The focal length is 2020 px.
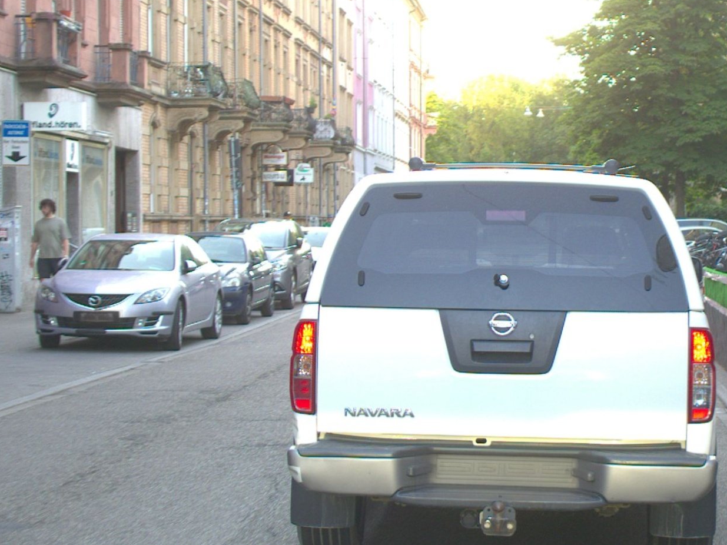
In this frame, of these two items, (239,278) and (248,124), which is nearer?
(239,278)

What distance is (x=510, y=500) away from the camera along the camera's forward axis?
25.7 ft

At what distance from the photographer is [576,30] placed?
2496 inches

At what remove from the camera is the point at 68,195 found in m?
32.7

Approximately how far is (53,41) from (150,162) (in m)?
8.93

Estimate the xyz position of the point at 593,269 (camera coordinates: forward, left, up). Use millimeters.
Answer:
(9303, -1061, 13)

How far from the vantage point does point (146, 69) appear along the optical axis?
136 ft

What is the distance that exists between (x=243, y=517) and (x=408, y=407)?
106 inches

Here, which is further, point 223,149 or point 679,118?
point 679,118

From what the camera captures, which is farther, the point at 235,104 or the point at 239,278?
the point at 235,104

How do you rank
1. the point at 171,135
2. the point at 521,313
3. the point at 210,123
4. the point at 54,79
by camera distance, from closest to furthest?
the point at 521,313
the point at 54,79
the point at 171,135
the point at 210,123

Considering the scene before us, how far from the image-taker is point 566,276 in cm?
932

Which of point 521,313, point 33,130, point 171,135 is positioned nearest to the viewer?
point 521,313

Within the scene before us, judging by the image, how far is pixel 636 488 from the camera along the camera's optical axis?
7.70 m

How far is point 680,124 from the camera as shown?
61157mm

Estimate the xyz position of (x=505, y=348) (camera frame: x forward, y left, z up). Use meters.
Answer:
(7.87, -0.55, -0.30)

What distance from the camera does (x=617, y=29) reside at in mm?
62906

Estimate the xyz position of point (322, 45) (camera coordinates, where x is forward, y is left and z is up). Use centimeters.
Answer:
(7607, 154, 850)

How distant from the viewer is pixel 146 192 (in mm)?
45803

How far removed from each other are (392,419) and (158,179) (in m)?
38.3

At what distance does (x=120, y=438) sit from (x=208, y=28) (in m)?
39.3

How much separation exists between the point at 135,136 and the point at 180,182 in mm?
5227

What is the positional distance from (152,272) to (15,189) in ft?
28.2
